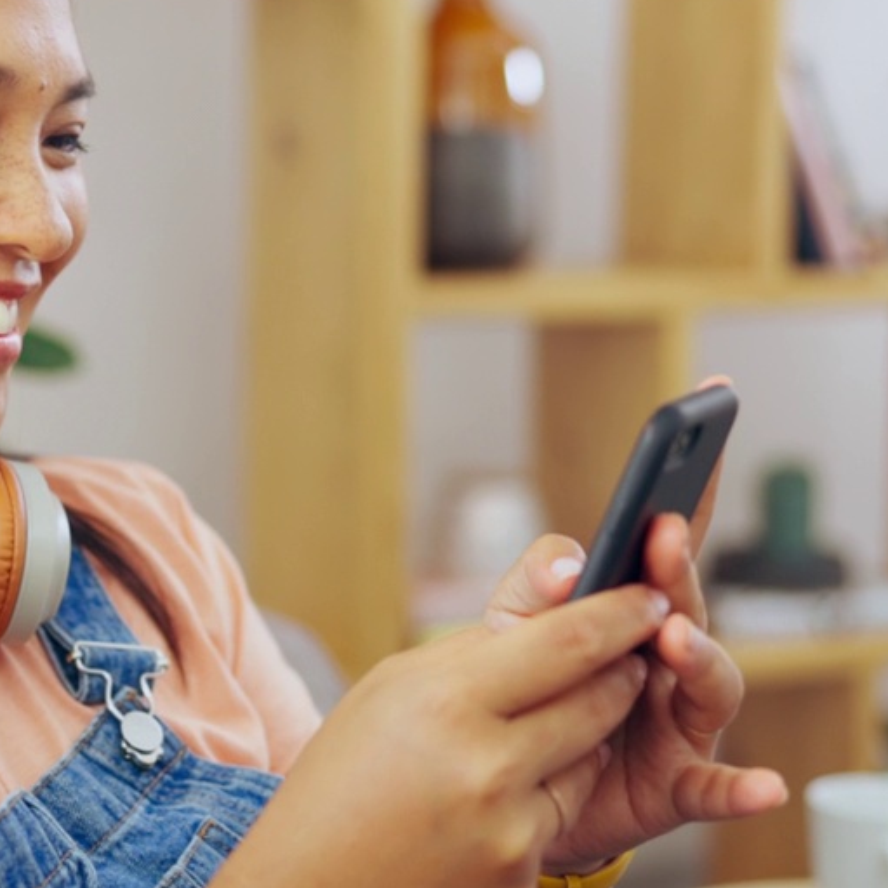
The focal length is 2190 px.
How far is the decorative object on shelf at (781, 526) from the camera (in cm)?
284.0
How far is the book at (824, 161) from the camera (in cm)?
280.1
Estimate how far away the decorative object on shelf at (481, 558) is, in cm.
275.4
